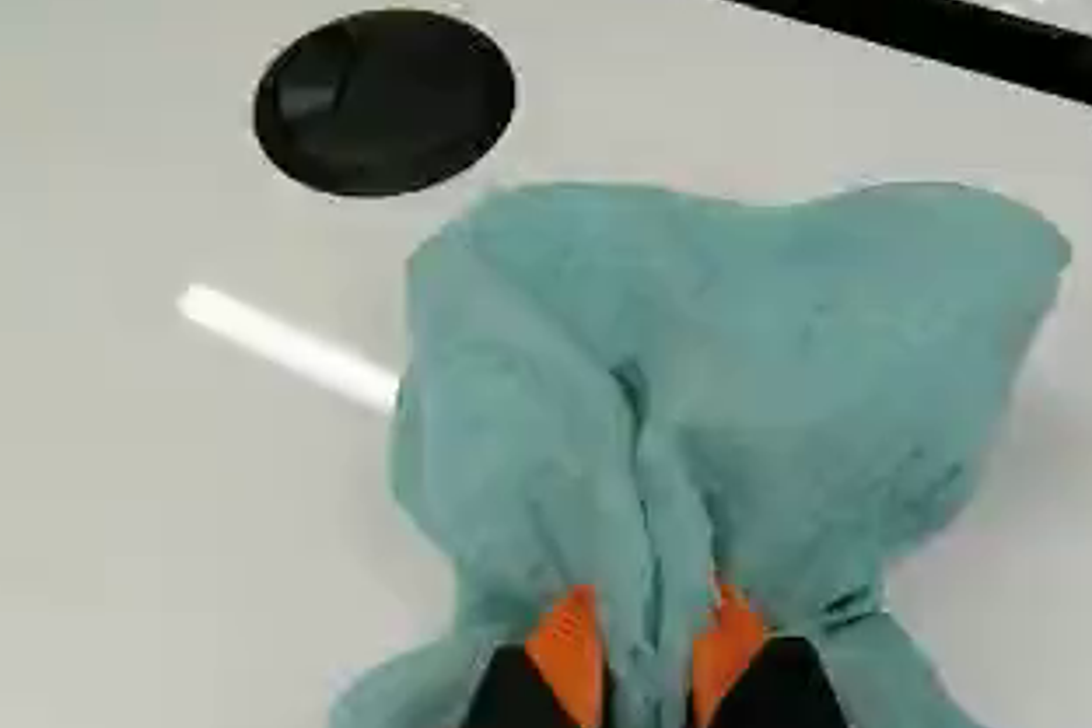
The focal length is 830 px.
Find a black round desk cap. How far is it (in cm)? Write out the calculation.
Position in the image: (379, 103)
Opposite edges: (257, 103), (512, 103)
Size in the image = 512 - 257 = 255 px
Actual size ≈ 8.9 cm
Depth = focal length * actual size / size in the image = 830 * 8.9 / 255 = 29.0 cm
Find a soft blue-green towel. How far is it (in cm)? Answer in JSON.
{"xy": [666, 390], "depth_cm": 16.7}
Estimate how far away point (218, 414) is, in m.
0.24
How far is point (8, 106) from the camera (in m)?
0.29
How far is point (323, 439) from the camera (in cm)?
23.6
